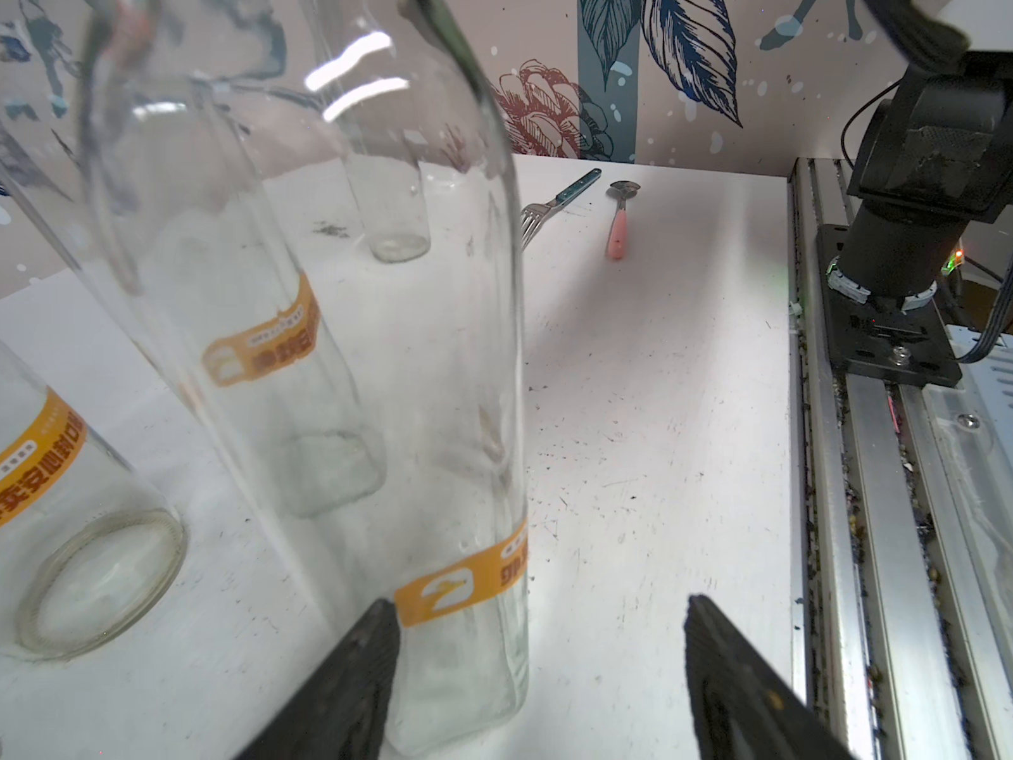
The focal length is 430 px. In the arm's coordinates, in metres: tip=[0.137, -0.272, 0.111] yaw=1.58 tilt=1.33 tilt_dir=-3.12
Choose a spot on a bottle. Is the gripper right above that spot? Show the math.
Bottle: at (57, 536)
Spot straight below the gripper: (555, 734)
Gap right in the image ≈ -0.191 m
Gap up in the image ≈ 0.049 m
Image right, in the arm's axes = (cos(yaw), sin(yaw)) = (cos(1.58), sin(1.58)) = (-0.009, 1.000)
Image up, in the arm's axes = (-sin(yaw), cos(yaw)) = (-1.000, -0.009)
Move = gap right * image right + gap up * image up = -0.191 * (-0.009, 1.000) + 0.049 * (-1.000, -0.009) = (-0.047, -0.191) m
Target = tip + move = (0.137, -0.272) + (-0.047, -0.191) = (0.090, -0.463) m
Length of the move = sqrt((-0.047)^2 + (-0.191)^2) = 0.197 m
Lined up (within 0.02 m)? 0.197 >= 0.02, so no
